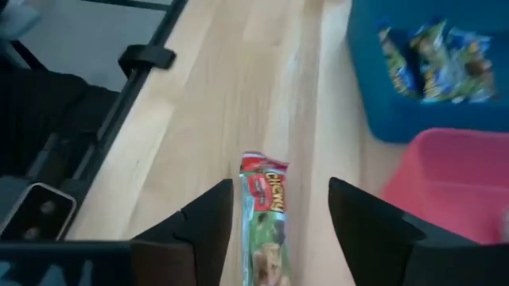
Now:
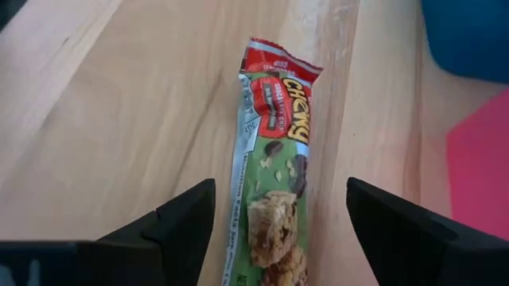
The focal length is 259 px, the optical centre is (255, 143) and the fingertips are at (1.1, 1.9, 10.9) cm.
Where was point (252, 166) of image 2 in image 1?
[252, 229]
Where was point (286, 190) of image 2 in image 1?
[272, 242]
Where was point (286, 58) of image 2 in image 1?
[267, 159]
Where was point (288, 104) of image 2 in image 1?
[269, 190]
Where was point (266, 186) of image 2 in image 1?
[260, 240]
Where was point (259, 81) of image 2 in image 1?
[251, 177]
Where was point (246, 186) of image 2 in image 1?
[250, 242]
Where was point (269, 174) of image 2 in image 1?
[262, 233]
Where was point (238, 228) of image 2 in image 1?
[248, 268]
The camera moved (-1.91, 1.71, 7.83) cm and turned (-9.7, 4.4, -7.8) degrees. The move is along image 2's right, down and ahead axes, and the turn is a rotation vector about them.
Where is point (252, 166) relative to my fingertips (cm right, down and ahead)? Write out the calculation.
Same point in image 1: (252, 229)
Lens distortion: small
Corrected for the turn = (252, 229) rotated by (9.7, -4.4, 7.8) degrees = (224, 180)
Shift in x = 224 - 252 = -28 px
Pixels from centre = 224 - 255 = -31 px
Depth = (focal length * move right - pixels from centre * move ahead) / shift = (259 * (-1.91) - (-31) * 7.83) / (-28) = (-494.69 - (-242.73)) / (-28) = -251.96 / (-28) = 9.0 cm
Right of the camera = (x - centre x) * depth / focal length = (252 - 255) * 9.0 / 259 = -0.1 cm
Down from the camera = (y - centre y) * depth / focal length = (166 - 143) * 9.0 / 259 = 0.8 cm
From the fingertips = (right, down, depth) - fingertips = (-0.1, 0.8, 9.0) - (1.1, 1.9, 10.9) = (-1.2, -1.1, -1.9) cm
If I closed now, would that point be between the fingertips? maybe
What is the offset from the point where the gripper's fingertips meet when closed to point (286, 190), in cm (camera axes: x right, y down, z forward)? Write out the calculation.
Same point in image 1: (272, 242)
Lens distortion: small
Corrected for the turn = (272, 242) rotated by (9.7, -4.4, 7.8) degrees = (242, 194)
Shift in x = 242 - 286 = -44 px
Pixels from centre = 242 - 255 = -13 px
Depth = (focal length * move right - pixels from centre * move ahead) / shift = (259 * (-1.91) - (-13) * 7.83) / (-44) = (-494.69 - (-101.79)) / (-44) = -392.9 / (-44) = 8.9 cm
Right of the camera = (x - centre x) * depth / focal length = (286 - 255) * 8.9 / 259 = 1.1 cm
Down from the camera = (y - centre y) * depth / focal length = (190 - 143) * 8.9 / 259 = 1.6 cm
From the fingertips = (right, down, depth) - fingertips = (1.1, 1.6, 8.9) - (1.1, 1.9, 10.9) = (0.0, -0.3, -2.0) cm
If I closed now, would that point be between the fingertips? yes
